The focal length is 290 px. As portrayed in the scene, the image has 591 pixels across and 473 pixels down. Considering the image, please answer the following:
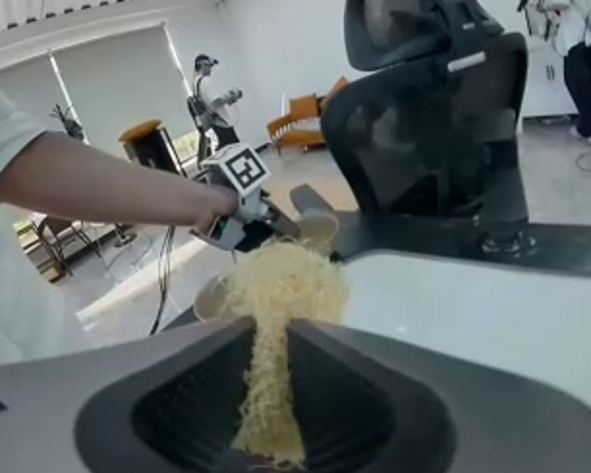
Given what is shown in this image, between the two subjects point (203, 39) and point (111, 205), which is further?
point (203, 39)

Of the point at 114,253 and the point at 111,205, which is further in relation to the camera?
the point at 114,253

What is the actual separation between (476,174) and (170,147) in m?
3.430

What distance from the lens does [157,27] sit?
9.984 feet

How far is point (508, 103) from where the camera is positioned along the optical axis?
0.543m

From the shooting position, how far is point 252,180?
427mm

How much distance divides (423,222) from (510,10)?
309.3 cm

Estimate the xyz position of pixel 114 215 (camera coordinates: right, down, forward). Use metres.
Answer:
(-0.227, -0.020, 0.331)

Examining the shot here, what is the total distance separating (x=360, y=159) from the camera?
19.84 inches

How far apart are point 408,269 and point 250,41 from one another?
4.447m

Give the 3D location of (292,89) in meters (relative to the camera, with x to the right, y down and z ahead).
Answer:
(-0.025, -2.073, 3.789)

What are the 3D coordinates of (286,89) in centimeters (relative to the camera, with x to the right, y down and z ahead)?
(-11.0, -209.7, 383.1)

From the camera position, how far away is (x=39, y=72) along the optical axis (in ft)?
7.329

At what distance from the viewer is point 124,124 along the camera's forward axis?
3.051 metres

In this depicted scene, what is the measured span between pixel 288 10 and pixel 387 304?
4.054m

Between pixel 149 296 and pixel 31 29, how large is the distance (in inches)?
126.68

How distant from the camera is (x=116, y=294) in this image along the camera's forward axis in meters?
2.195

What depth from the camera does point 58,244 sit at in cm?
275.1

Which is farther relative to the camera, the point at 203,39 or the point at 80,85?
the point at 203,39

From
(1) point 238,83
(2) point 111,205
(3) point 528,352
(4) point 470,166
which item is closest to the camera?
(3) point 528,352

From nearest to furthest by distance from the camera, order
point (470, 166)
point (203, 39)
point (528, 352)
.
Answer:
point (528, 352) < point (470, 166) < point (203, 39)

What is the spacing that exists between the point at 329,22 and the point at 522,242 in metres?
3.675

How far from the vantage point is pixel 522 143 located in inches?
79.67
